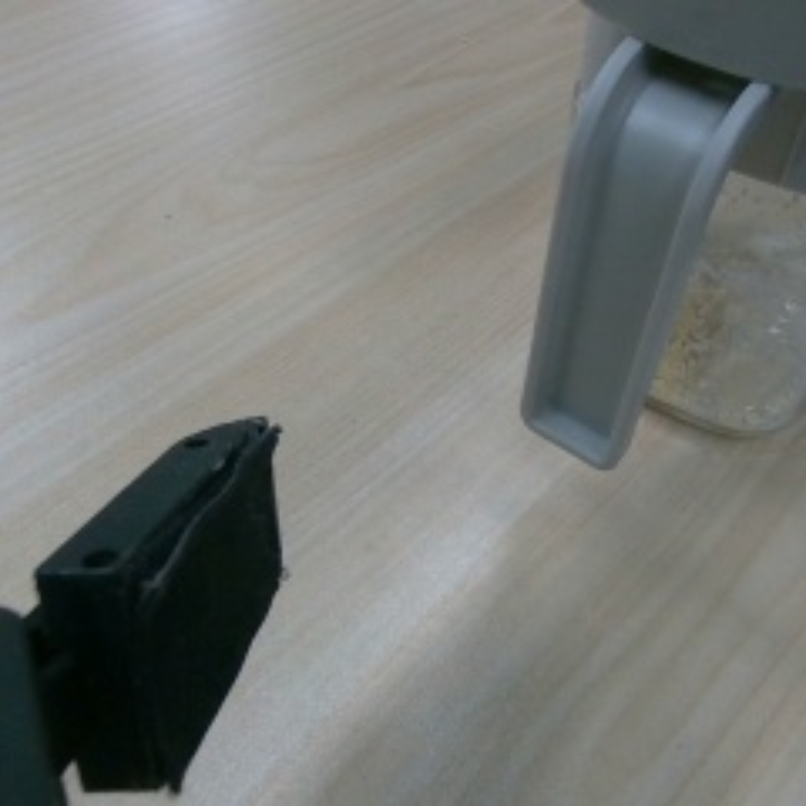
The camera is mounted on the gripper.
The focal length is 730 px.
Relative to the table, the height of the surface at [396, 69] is 0.000 m.
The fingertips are 0.046 m off the table.
